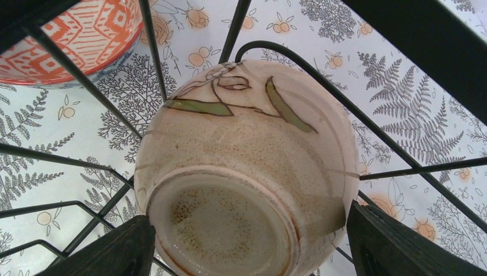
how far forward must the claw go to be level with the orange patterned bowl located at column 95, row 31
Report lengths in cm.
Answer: About 12.3 cm.
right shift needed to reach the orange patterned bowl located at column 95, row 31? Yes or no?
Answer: No.
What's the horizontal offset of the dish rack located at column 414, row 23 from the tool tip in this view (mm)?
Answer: Right 42 mm.
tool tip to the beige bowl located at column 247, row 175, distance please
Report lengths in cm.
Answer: About 2.7 cm.
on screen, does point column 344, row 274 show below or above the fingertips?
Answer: Below.
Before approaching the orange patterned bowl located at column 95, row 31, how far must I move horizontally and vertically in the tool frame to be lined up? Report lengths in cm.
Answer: Left 11.5 cm, then up 6.7 cm.
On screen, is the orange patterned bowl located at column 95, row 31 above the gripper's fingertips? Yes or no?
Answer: Yes.
